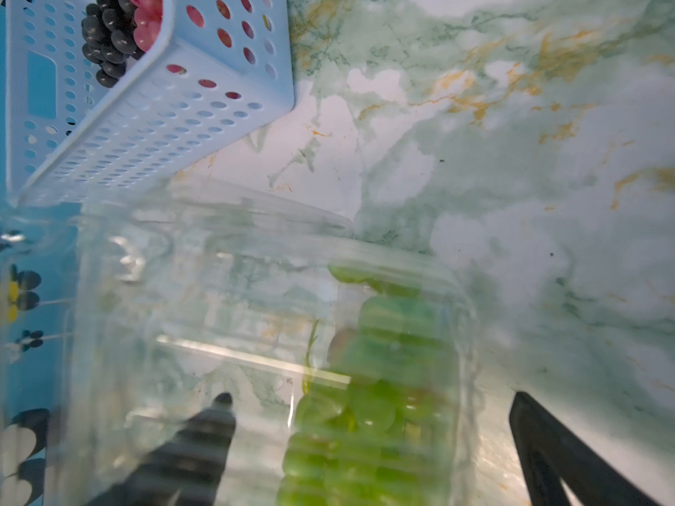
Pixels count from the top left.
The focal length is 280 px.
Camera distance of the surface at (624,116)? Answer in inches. 3.8
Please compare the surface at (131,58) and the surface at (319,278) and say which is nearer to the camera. surface at (319,278)
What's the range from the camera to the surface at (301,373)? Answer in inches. 7.4
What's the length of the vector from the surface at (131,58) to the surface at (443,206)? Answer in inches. 15.8
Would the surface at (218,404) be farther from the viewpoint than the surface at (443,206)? No
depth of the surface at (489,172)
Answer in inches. 4.9
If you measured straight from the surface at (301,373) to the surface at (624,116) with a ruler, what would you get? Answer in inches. 7.9
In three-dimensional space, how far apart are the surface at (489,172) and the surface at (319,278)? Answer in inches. 4.3
